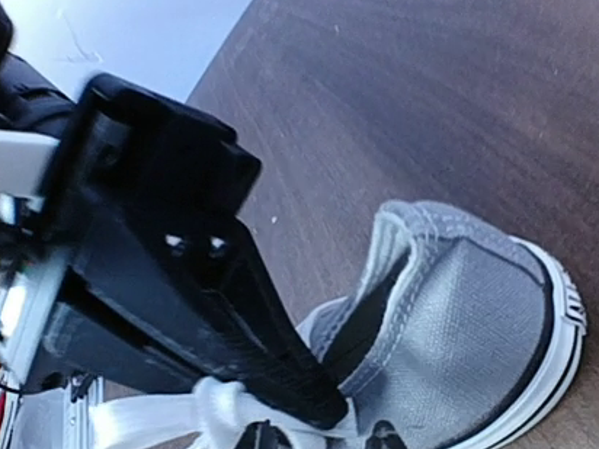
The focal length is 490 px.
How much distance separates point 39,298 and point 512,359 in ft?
0.423

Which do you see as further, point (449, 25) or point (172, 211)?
point (449, 25)

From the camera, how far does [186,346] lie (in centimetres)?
11.7

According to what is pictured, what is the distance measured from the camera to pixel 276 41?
0.438 m

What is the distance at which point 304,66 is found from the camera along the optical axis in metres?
0.369

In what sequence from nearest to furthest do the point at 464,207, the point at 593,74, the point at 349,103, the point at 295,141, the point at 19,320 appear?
the point at 19,320 → the point at 593,74 → the point at 464,207 → the point at 349,103 → the point at 295,141

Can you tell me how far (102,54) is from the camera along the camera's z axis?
1.975ft

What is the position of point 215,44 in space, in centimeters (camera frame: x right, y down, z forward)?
(-11.5, -24.3, 63.3)

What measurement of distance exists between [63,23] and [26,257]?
564 mm

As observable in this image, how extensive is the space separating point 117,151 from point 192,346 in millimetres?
58

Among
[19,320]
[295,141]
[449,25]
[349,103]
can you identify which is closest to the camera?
[19,320]

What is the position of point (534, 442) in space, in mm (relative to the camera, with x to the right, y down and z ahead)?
(72, 69, 132)

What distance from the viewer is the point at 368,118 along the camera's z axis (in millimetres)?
271

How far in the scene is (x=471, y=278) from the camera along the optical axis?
0.109 meters

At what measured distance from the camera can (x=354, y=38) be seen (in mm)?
320

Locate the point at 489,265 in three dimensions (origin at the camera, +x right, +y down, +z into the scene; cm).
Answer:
(4.5, 1.0, 11.1)

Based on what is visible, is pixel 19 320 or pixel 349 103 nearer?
pixel 19 320

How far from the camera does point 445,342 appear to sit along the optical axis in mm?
113

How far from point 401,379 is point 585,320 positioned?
0.060m

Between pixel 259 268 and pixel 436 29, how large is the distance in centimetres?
17.4

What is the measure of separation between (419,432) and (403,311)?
3.7 cm

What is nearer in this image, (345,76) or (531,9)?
(531,9)

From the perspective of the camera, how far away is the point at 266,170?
35.0cm
